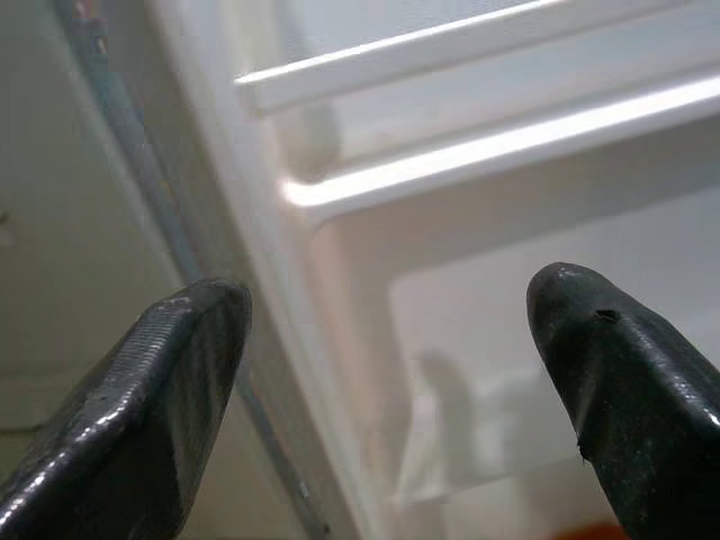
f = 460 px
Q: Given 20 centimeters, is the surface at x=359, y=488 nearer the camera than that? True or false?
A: false
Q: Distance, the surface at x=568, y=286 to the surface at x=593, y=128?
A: approximately 12 centimeters
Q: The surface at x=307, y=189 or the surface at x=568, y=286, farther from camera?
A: the surface at x=307, y=189
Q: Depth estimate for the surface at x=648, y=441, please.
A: approximately 6 centimeters
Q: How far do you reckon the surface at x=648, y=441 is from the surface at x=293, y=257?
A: approximately 14 centimeters
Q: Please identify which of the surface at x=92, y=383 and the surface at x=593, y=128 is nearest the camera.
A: the surface at x=92, y=383
